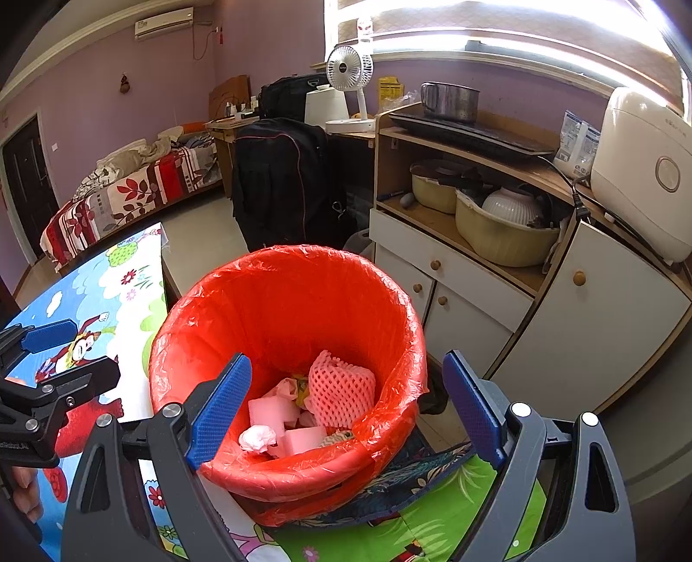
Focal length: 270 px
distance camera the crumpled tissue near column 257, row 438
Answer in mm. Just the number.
288
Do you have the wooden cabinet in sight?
Yes.
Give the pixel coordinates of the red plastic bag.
column 242, row 311
